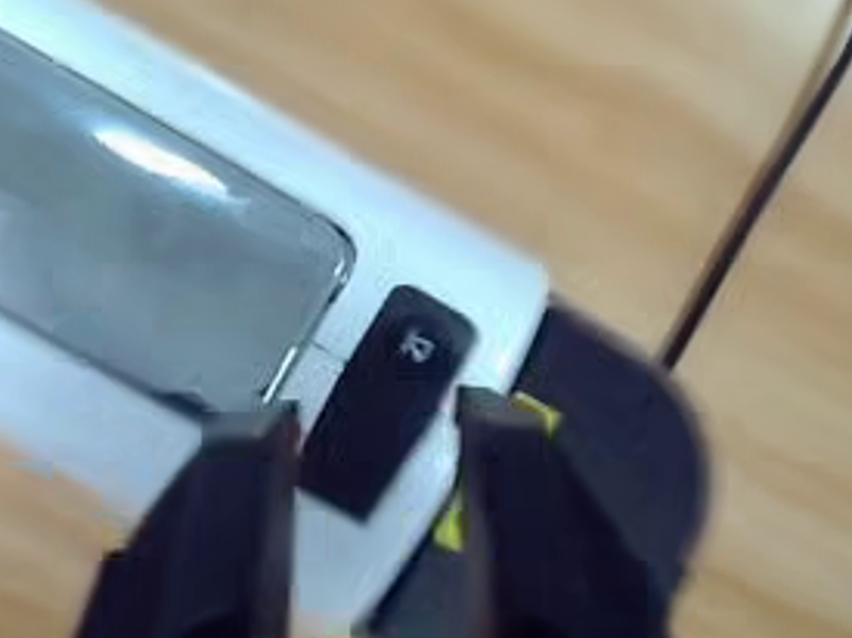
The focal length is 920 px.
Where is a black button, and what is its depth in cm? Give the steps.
Location: (388, 397)
Endpoints: (325, 503), (439, 305)
Span in pixels = √((439 − 325)² + (503 − 305)²) = 228 px
Real span ≈ 4.6 cm
Distance from the camera = focal length × real span ÷ span in pixels = 920 × 4.6 ÷ 228 = 18.6 cm
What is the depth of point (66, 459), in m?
0.203
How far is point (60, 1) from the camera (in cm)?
19.3
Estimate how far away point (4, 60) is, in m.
0.180
